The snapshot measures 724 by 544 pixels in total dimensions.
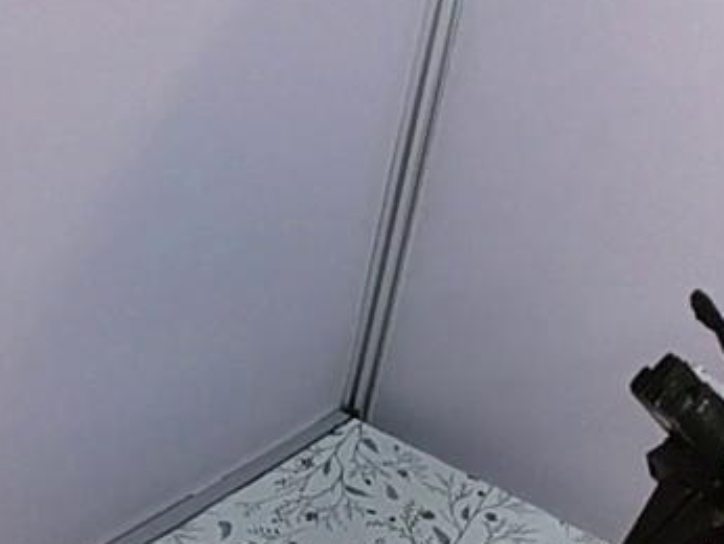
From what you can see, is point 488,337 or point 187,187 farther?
point 488,337

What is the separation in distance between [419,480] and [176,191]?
433mm

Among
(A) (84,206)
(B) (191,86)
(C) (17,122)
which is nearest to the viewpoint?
(C) (17,122)

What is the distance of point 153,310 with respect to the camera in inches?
22.36

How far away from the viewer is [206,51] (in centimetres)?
52.1

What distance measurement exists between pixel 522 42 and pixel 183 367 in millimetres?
495

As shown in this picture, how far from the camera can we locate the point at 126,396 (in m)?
0.569

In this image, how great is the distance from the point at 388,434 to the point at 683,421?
2.254 ft

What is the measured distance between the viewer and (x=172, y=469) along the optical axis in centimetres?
65.8

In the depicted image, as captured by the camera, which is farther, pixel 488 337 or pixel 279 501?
pixel 488 337

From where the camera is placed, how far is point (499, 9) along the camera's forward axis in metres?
0.757

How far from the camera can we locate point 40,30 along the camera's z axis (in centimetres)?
39.5

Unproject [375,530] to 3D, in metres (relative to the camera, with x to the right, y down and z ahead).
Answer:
(0.015, 0.258, 0.682)

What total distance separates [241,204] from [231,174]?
0.110ft

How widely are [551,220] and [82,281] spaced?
0.501 meters

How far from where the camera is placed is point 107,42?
44.2 cm

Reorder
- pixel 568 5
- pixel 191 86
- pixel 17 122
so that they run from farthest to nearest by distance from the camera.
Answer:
pixel 568 5
pixel 191 86
pixel 17 122

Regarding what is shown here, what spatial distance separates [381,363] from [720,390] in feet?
2.165

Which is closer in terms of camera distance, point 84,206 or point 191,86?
point 84,206

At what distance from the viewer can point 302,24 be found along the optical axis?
0.605 m

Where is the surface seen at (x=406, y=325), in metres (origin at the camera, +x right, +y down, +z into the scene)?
(0.056, 0.067, 0.893)

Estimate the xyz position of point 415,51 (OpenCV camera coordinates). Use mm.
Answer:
(61, -251, 784)

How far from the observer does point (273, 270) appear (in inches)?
27.34
